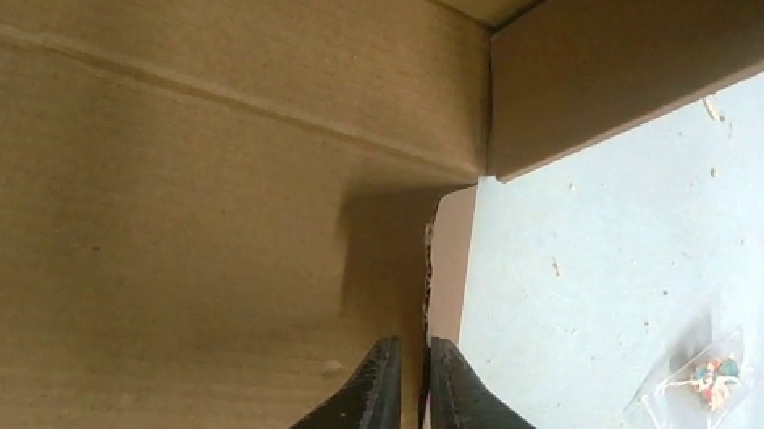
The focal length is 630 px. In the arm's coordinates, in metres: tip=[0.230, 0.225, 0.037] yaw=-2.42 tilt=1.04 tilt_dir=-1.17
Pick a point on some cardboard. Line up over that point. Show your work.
Cardboard: pixel (191, 116)
Where the gripper would land: (368, 343)
Gap right in the image ~ -0.048 m
Gap up in the image ~ 0.056 m
Image right, in the arm's axes = (cos(yaw), sin(yaw)) = (cos(-2.42), sin(-2.42)) = (-0.751, -0.661)
Image up, in the arm's axes = (-sin(yaw), cos(yaw)) = (0.661, -0.751)
Move = gap right * image right + gap up * image up = -0.048 * (-0.751, -0.661) + 0.056 * (0.661, -0.751) = (0.073, -0.010) m
New position = tip + move = (0.230, 0.225) + (0.073, -0.010) = (0.303, 0.215) m
Length of the move = sqrt(0.073**2 + (-0.010)**2) = 0.074 m
Lined up before the move (within 0.02 m)? 0.074 >= 0.02, so no
